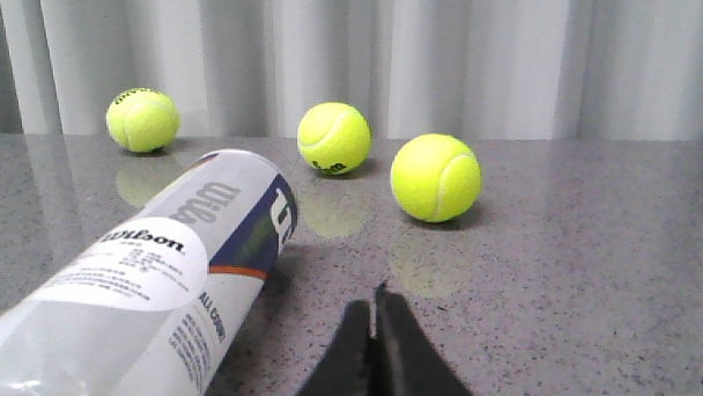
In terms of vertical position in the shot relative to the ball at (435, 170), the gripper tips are further down.
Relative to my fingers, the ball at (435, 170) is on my right.
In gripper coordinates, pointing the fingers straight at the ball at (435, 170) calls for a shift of 4 centimeters right and 6 centimeters down.
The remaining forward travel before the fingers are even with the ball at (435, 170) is 28 centimeters.
